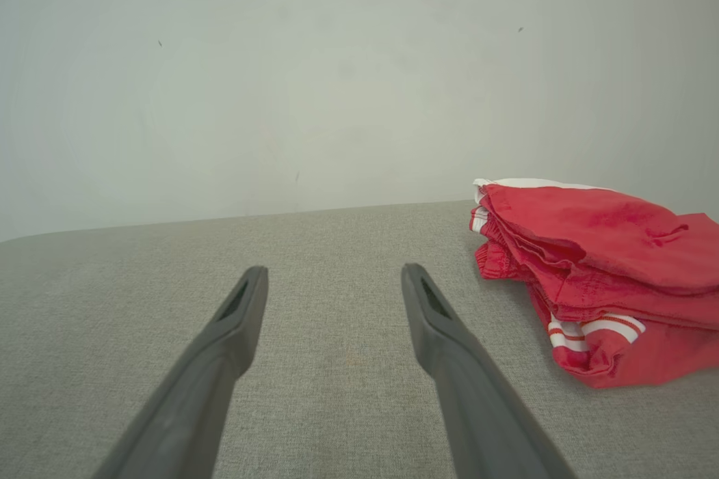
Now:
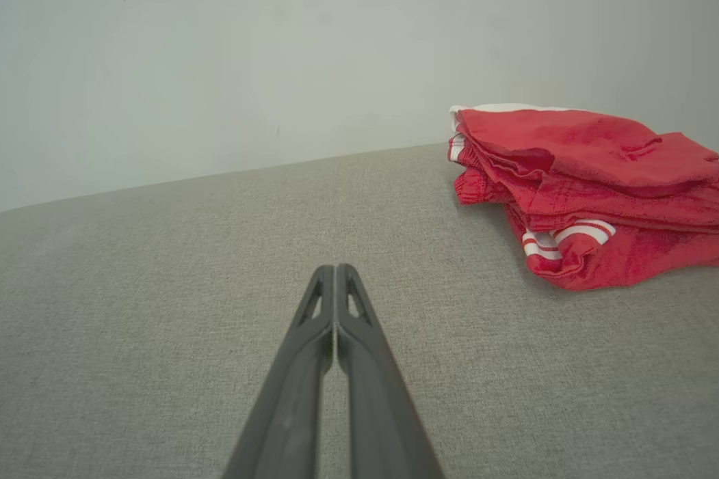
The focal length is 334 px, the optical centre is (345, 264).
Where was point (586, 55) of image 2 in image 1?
[604, 121]
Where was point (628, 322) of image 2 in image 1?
[658, 427]
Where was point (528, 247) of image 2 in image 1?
[554, 337]
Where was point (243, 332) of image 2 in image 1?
[255, 406]
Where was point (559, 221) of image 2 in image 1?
[588, 313]
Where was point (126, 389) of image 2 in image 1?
hidden
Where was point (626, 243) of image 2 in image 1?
[656, 339]
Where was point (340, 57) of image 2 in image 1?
[363, 112]
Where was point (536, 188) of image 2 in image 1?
[564, 277]
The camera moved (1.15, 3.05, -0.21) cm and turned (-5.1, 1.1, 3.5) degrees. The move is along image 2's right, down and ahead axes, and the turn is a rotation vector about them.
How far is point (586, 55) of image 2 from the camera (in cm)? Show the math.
In image 1: (604, 121)
Lens distortion: too large to triangulate
Estimated depth ≈ 54.7 cm
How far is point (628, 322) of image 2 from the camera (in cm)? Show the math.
In image 1: (658, 427)
Lens distortion: too large to triangulate
Estimated depth ≈ 19.0 cm
